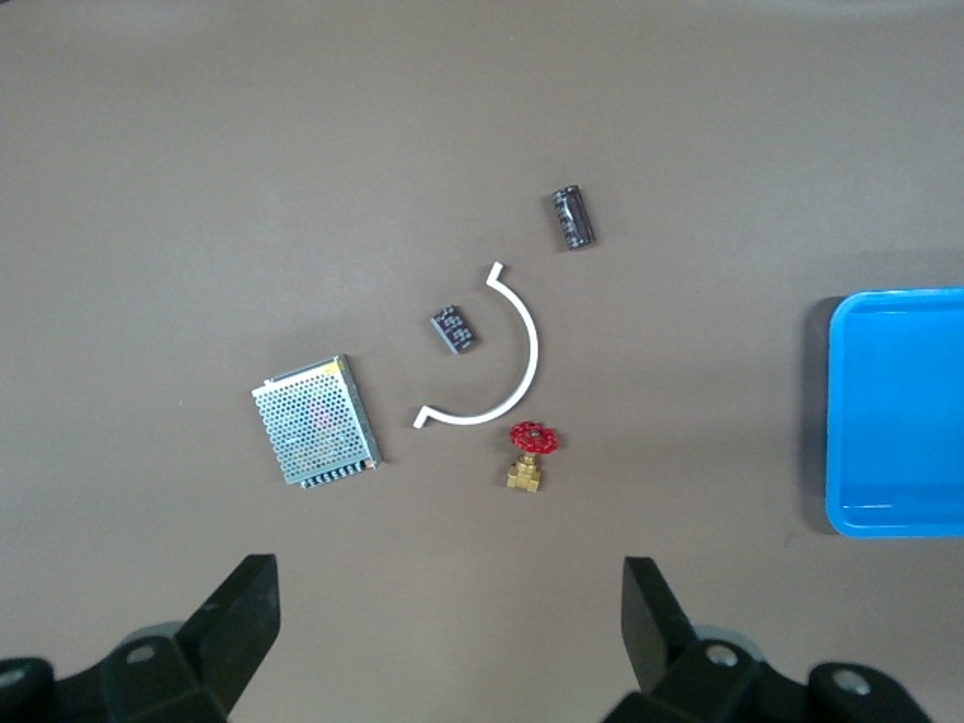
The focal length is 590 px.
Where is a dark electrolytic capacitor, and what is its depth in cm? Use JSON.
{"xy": [567, 199], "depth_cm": 60.8}
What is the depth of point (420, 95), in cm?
62.2
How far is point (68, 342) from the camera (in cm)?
66.4
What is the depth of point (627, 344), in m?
0.64
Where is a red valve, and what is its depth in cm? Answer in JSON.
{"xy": [533, 437], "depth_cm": 61.9}
